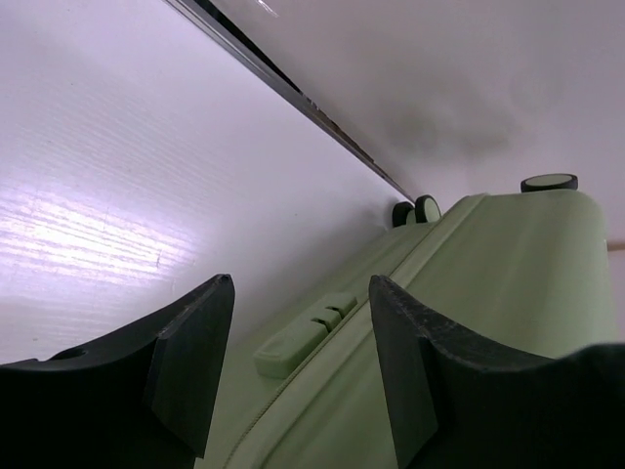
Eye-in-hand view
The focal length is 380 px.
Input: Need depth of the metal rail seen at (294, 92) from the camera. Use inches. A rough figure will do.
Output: 15 inches
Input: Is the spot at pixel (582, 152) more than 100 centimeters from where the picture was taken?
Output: no
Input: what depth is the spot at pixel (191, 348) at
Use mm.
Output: 100 millimeters
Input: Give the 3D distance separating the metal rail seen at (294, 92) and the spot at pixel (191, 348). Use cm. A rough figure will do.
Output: 33 centimeters
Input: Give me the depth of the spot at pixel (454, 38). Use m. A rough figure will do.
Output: 0.31 meters
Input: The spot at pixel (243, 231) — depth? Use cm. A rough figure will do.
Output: 32 centimeters
